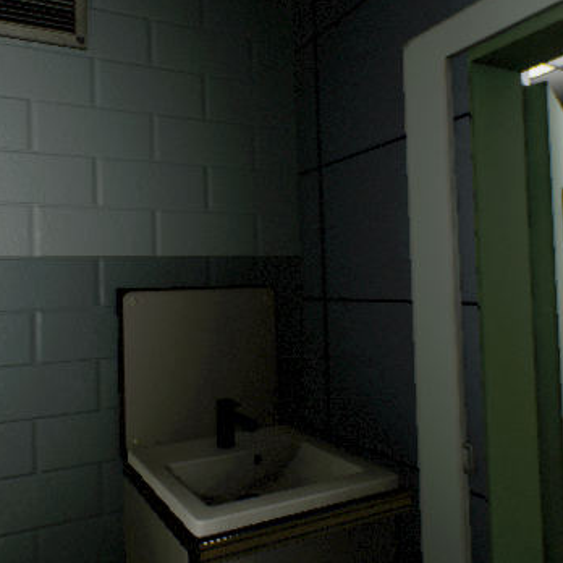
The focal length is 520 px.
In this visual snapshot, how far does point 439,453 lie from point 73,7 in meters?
1.75

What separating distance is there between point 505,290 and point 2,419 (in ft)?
4.83

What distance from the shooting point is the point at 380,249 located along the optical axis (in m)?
1.69

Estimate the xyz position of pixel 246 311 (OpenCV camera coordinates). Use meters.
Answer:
(-0.14, 0.11, 1.90)

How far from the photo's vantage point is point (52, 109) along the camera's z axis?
1558 millimetres

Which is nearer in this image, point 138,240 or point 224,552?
point 224,552

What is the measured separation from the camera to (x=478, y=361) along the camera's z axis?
55.4 inches

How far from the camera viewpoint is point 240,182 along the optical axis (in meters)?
1.92

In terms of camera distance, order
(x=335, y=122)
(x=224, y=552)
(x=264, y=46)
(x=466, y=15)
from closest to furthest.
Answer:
1. (x=224, y=552)
2. (x=466, y=15)
3. (x=335, y=122)
4. (x=264, y=46)

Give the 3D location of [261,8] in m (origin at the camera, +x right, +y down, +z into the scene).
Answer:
(-0.09, -1.06, 1.98)

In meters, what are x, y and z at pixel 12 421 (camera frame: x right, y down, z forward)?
(-0.82, 0.42, 1.49)

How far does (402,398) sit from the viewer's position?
1632 millimetres

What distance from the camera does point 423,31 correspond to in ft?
4.98

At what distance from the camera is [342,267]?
1.85 metres

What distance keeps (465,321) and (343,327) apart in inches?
19.5

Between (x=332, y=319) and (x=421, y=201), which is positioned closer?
(x=421, y=201)

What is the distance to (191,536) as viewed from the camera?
1154 millimetres

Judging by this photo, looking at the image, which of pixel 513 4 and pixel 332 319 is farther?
pixel 332 319

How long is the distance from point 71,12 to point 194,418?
141cm

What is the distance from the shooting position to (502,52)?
1352 mm

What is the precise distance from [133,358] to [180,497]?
1.77 ft

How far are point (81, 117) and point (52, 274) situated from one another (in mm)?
522

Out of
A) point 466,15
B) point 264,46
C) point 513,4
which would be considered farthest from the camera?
point 264,46
